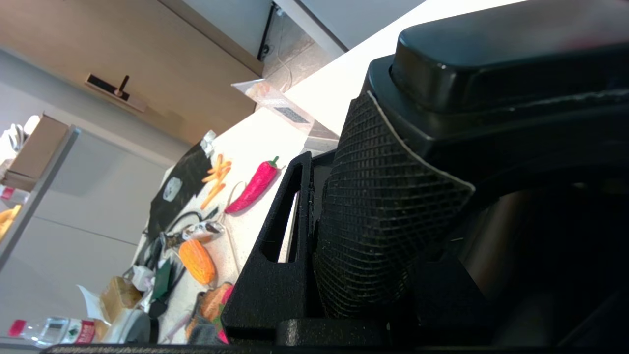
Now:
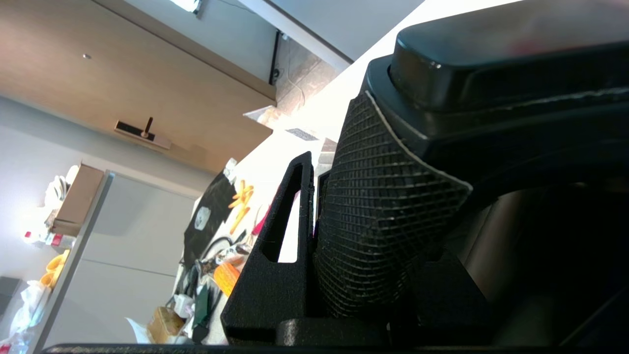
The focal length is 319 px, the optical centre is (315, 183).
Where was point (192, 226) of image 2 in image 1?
[161, 196]
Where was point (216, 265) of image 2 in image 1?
[182, 240]
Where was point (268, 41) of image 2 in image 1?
[262, 15]
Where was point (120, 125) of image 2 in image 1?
[91, 78]
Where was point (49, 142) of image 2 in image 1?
[7, 85]
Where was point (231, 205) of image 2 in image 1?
[205, 179]
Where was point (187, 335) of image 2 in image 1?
[144, 309]
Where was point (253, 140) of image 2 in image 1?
[236, 114]
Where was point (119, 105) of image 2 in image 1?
[92, 57]
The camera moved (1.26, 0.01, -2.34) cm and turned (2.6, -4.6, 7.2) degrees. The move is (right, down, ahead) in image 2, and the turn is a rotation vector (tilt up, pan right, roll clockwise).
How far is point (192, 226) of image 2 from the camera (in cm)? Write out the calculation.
Same point in image 1: (161, 196)
Lens distortion: small
Corrected for the turn = (161, 196) rotated by (-2.6, 4.6, -7.2) degrees = (194, 227)
Disparity in x = 194 - 192 = 2 px, too small to triangulate
Depth ≈ 102.9 cm
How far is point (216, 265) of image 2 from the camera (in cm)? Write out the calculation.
Same point in image 1: (182, 240)
Lens distortion: small
Corrected for the turn = (182, 240) rotated by (-2.6, 4.6, -7.2) degrees = (219, 268)
Disparity in x = 219 - 216 = 3 px, too small to triangulate
Depth ≈ 72.0 cm
